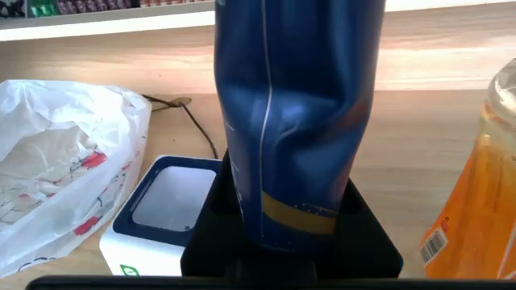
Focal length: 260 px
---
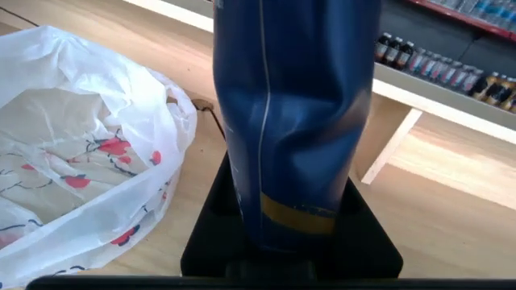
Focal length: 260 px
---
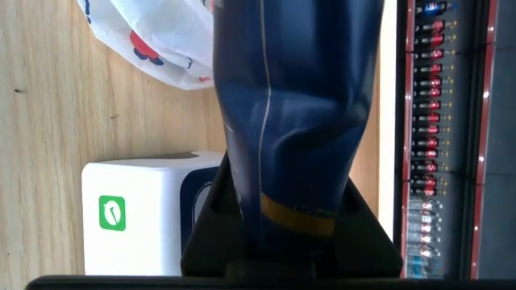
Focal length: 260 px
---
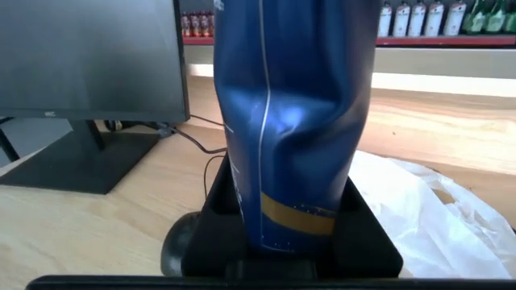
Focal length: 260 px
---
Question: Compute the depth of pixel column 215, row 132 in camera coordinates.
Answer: 55.9 cm, roughly.

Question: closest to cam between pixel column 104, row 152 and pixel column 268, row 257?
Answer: Pixel column 268, row 257, it seems.

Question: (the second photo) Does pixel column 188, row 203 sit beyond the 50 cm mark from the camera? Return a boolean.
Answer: False

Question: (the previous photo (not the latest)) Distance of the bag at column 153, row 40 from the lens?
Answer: I'd say 16.5 cm.

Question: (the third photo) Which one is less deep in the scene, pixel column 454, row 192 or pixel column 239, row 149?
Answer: Pixel column 239, row 149 is closer.

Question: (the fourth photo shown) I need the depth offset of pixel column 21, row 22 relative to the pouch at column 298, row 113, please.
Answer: It's 35.0 cm farther away.

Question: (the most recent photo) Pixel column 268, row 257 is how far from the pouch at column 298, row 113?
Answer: Around 4.0 cm, point to point.

